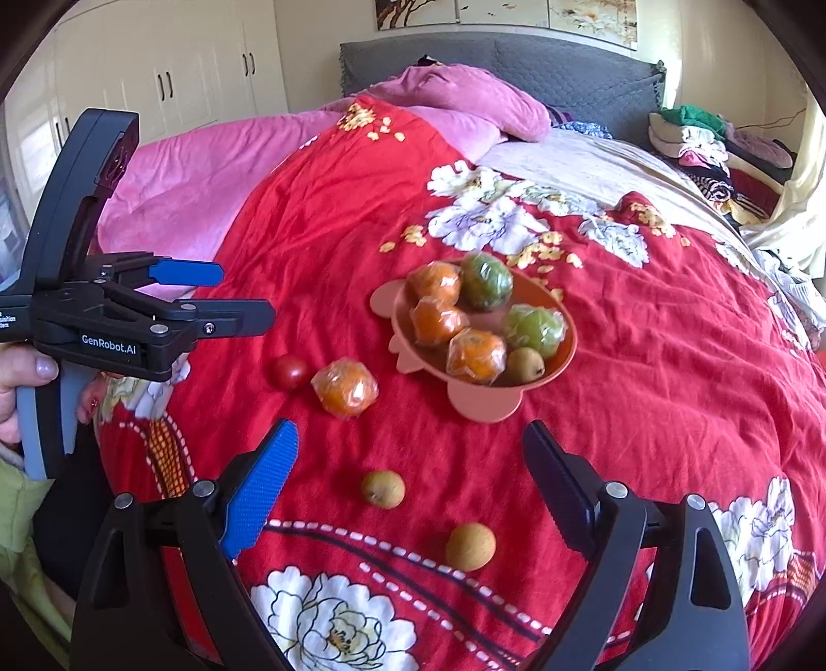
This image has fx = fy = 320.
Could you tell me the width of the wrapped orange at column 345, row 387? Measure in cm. 3.8cm
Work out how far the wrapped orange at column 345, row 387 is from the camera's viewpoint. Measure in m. 0.196m
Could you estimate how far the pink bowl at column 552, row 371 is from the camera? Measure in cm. 19.8cm
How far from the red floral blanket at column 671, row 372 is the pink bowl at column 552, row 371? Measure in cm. 11.9cm
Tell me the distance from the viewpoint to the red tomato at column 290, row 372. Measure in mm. 217mm
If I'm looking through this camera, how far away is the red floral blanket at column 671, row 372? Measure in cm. 19.2cm
